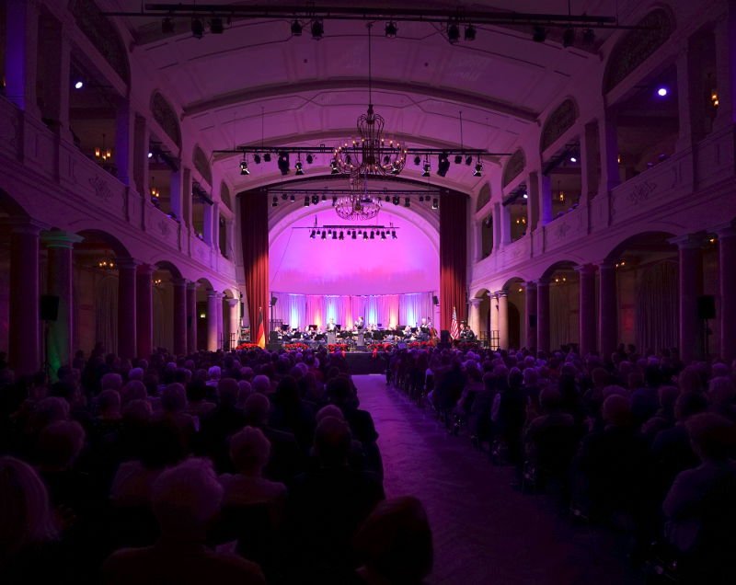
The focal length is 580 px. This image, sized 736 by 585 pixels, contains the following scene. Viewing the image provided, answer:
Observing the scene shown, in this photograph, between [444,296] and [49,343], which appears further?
[444,296]

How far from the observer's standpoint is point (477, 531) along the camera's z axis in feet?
16.0

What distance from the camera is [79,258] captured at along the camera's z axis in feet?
58.5

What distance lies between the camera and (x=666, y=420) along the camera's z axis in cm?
441

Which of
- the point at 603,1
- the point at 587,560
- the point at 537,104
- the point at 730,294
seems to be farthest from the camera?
the point at 537,104

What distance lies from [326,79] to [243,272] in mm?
12109

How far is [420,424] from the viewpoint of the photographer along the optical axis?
10.3 m

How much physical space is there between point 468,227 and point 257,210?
33.3 feet

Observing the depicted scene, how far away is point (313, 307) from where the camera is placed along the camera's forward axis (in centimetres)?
3469

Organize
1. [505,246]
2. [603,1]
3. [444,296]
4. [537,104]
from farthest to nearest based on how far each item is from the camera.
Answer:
[444,296] > [505,246] > [537,104] > [603,1]

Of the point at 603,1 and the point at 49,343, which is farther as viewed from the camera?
the point at 603,1

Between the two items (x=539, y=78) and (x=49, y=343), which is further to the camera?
(x=539, y=78)

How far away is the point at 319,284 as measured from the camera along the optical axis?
113 feet

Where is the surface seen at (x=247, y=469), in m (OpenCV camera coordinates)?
(-0.61, 0.89, 2.93)

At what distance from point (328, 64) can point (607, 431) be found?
49.0 ft

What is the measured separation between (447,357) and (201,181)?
12488 mm

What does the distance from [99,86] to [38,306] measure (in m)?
5.82

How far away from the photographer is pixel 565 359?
1109 centimetres

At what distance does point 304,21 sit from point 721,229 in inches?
399

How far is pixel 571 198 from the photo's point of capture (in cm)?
2327

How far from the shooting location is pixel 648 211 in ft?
38.8

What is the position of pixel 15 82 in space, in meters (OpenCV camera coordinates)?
(-5.23, -3.11, 8.60)

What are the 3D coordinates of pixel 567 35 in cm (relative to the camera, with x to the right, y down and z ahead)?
(374, -482, 1089)
